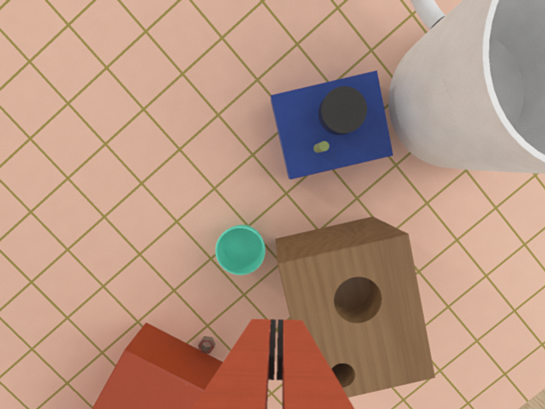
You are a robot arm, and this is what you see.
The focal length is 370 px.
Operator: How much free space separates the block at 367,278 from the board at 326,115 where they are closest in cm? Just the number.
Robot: 4
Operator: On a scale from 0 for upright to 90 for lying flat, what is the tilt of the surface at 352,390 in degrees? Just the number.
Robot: 90
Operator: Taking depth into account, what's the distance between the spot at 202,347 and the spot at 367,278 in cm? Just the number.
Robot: 13
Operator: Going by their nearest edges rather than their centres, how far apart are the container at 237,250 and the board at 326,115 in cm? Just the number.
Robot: 4
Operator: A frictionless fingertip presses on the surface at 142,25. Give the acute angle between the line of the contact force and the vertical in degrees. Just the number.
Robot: 0
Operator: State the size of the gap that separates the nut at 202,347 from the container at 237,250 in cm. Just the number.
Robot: 5
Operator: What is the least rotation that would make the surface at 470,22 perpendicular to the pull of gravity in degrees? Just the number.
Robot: 90
